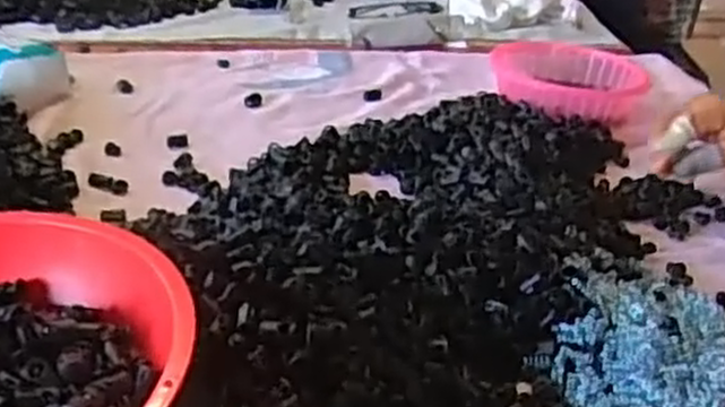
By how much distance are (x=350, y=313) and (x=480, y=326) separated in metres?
0.097

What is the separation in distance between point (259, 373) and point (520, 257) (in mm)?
212

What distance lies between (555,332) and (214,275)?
8.54 inches

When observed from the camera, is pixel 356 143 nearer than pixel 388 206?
No

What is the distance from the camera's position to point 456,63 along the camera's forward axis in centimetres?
108.8

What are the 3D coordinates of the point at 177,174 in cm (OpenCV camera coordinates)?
(-16.4, -2.5, 78.7)

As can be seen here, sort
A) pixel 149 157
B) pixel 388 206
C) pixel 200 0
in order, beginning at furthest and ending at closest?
pixel 200 0 > pixel 149 157 > pixel 388 206

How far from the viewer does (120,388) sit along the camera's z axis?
0.427m

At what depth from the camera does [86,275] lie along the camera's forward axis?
0.494 m

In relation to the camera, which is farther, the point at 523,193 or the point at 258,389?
the point at 523,193

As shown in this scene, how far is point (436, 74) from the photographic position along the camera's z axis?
104.8cm

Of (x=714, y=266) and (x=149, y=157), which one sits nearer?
(x=714, y=266)

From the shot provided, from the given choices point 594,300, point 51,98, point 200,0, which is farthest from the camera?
point 200,0

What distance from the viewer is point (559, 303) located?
56.2 cm

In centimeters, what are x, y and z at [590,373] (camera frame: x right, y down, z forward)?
(14.0, 10.5, 52.5)

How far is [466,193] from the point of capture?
2.375 feet

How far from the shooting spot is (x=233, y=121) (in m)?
0.919

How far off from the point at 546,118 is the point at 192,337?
0.566 meters

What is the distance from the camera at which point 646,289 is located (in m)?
0.603

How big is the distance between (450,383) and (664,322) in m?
0.156

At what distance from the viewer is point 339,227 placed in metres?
0.606

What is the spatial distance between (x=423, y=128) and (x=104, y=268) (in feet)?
1.364

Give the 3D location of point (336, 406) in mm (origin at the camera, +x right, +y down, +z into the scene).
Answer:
(-14, 106, 455)
